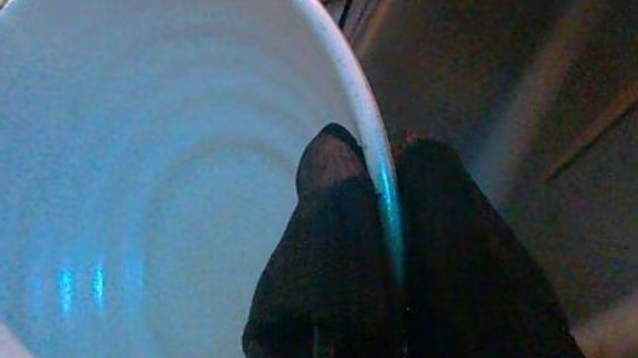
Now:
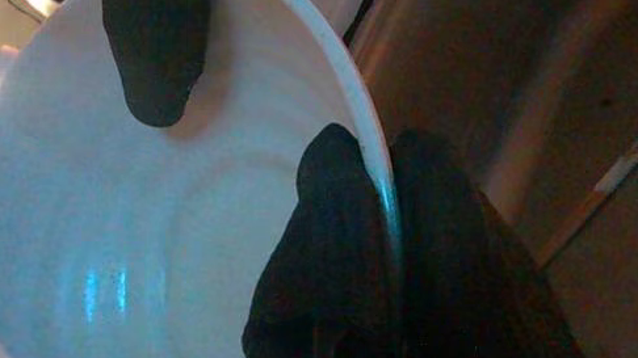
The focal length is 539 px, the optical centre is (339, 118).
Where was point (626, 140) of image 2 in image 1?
out of view
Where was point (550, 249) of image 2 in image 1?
[594, 131]
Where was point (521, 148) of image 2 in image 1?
[570, 34]
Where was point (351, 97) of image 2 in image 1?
moved
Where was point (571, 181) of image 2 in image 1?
[622, 65]
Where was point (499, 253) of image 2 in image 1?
on the gripper
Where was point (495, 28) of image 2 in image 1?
out of view
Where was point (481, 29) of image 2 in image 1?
out of view
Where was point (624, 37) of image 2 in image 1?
out of view
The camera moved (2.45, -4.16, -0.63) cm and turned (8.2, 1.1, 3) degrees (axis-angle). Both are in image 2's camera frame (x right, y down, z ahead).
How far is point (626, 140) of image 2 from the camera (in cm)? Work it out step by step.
Same point in image 1: out of view, so can't triangulate
Depth: about 39.3 cm
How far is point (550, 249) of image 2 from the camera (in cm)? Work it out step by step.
Same point in image 1: (594, 131)
Lens distortion: small
With the camera's turn undone = (594, 131) rotated by (-8.2, -1.1, -3) degrees = (587, 195)
Shift in y = 195 - 249 = -54 px
Pixels from centre = 195 - 118 = 77 px
Depth = (focal length * move down - pixels from centre * move ahead) / shift = (539 * (-4.16) - 77 * (-0.63)) / (-54) = (-2242.24 - (-48.51)) / (-54) = -2193.73 / (-54) = 40.6 cm
